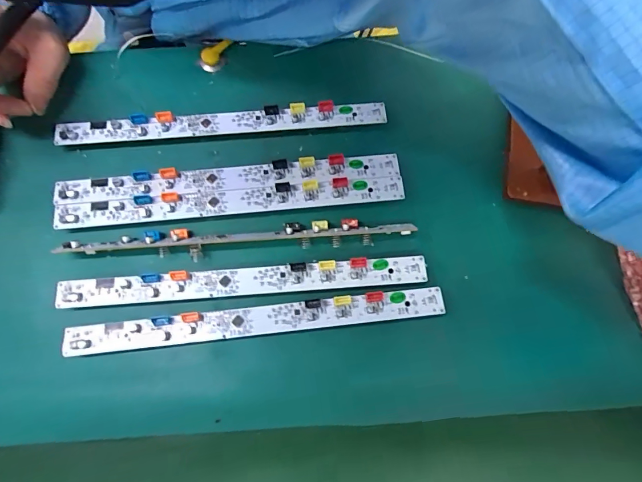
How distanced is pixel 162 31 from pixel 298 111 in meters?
0.149

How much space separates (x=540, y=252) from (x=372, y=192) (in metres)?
0.152

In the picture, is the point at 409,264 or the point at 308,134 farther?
the point at 308,134

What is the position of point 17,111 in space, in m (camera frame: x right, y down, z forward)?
(-0.252, -0.108, 0.308)

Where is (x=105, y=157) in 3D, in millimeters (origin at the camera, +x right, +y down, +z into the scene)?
(-194, -75, 334)

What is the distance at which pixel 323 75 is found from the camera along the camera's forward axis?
1.135 feet

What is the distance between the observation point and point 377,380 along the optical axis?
330 millimetres

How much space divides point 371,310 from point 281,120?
0.183m

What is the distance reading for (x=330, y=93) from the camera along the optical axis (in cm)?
35.0

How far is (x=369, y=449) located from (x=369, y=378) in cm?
5.8

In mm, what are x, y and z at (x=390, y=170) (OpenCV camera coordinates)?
(60, -61, 319)

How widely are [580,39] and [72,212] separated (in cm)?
35.6

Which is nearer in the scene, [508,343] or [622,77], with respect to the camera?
[622,77]

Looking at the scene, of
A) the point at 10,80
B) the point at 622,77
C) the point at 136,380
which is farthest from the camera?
the point at 10,80

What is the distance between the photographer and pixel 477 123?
335mm

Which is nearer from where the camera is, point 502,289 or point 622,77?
point 622,77

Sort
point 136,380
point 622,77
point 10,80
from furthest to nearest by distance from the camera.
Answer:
point 10,80, point 136,380, point 622,77

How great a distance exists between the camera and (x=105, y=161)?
1.101 feet

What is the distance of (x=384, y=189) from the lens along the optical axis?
1.033ft

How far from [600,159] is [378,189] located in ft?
0.504

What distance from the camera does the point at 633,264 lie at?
30.4 centimetres

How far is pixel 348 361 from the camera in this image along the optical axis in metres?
0.333

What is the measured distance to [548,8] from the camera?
0.162m
